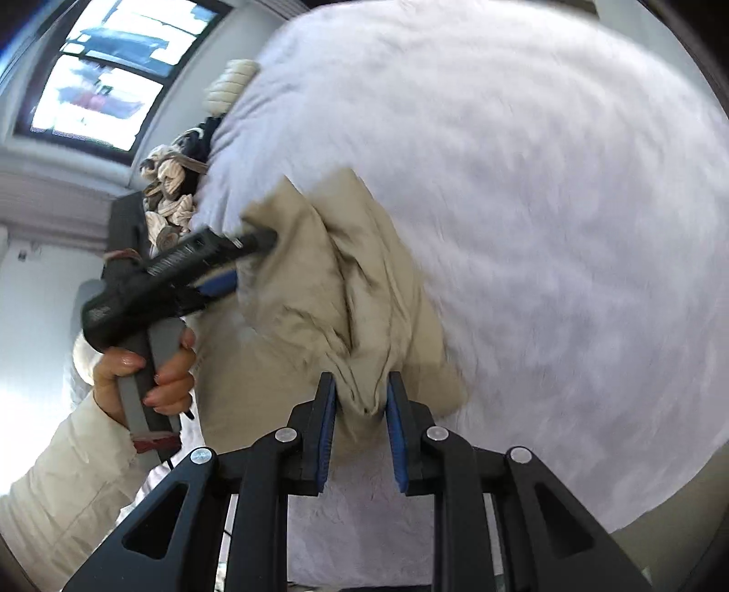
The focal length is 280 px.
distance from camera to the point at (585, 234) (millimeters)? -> Roughly 145 millimeters
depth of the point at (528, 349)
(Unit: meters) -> Roughly 0.164 meters
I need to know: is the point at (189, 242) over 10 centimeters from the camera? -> Yes
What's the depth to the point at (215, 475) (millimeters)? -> Roughly 63 millimeters
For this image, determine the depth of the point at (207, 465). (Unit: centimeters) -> Roughly 6.3 centimeters
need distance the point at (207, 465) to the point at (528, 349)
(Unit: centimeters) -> Roughly 18.9 centimeters
